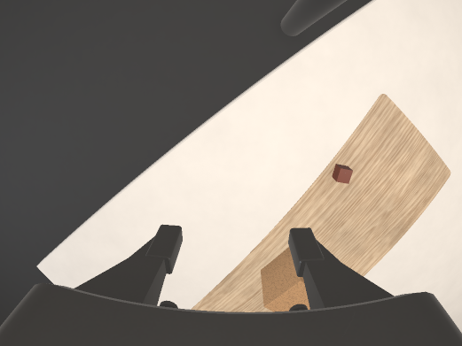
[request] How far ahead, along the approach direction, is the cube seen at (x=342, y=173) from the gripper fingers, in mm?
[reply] Roughly 206mm.
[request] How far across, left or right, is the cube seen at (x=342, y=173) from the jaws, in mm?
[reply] Probably 140mm right.
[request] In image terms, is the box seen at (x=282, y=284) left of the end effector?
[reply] No
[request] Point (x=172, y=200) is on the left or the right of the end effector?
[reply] I'd say left.
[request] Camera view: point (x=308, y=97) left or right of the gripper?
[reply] I'm going with right.
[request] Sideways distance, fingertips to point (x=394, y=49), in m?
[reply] Probably 0.218m right.
